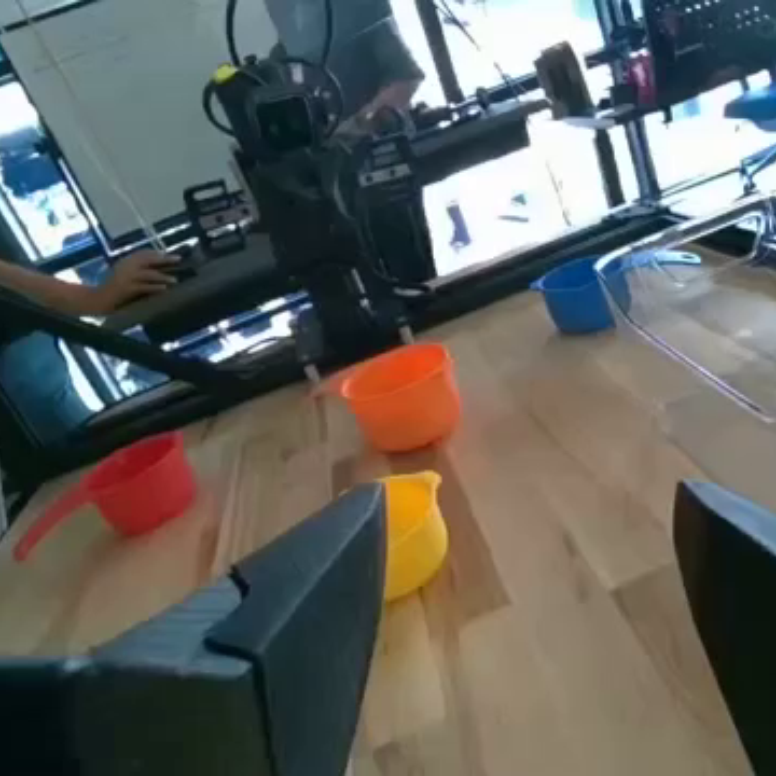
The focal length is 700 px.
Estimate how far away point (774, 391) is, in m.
0.44
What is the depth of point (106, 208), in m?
3.35
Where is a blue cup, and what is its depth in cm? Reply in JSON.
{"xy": [576, 302], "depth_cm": 59.7}
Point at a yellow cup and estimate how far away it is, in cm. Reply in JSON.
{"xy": [419, 537], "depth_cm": 36.8}
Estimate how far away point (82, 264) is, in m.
3.48
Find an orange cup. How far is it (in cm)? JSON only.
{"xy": [389, 399], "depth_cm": 49.9}
